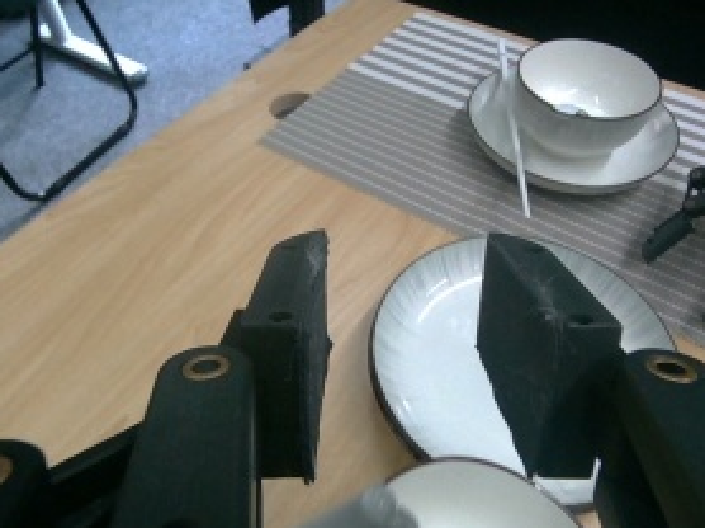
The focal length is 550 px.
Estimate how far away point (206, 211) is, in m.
0.453
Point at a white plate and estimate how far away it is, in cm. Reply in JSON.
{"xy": [574, 176], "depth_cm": 46.3}
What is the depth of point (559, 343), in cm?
7.5
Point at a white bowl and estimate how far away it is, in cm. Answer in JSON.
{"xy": [589, 90], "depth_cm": 48.4}
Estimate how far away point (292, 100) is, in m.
0.555
